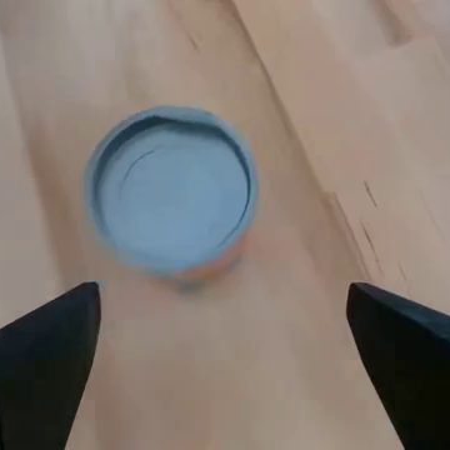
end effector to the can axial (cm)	5
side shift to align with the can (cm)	left by 2
